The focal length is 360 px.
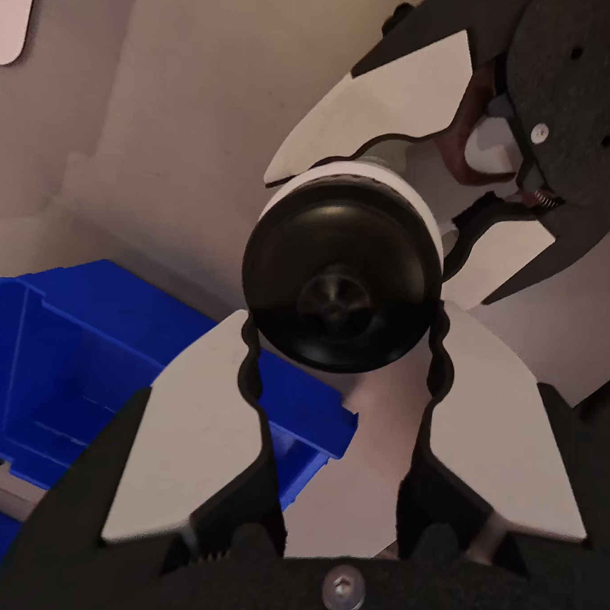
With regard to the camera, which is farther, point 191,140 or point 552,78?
point 191,140

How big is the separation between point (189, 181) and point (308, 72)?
5.01 inches

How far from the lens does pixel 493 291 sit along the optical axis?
0.508 ft

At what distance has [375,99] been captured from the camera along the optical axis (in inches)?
5.43

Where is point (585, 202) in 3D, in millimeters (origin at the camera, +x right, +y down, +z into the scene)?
(106, -38, 128)

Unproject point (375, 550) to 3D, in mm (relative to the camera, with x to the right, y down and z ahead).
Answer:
(100, 347, 468)

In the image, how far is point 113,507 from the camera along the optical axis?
64mm

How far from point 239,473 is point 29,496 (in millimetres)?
687

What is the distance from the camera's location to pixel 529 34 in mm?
115

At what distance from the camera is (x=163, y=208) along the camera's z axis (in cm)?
34.1

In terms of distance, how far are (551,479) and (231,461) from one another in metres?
0.061

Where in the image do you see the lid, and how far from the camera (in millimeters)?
(340, 281), 107 millimeters

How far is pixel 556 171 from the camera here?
12.7 centimetres

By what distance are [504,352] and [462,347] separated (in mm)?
11

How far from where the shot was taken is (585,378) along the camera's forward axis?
0.312 metres

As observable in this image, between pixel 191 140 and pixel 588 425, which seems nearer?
pixel 191 140

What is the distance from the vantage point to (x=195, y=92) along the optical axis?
0.984ft
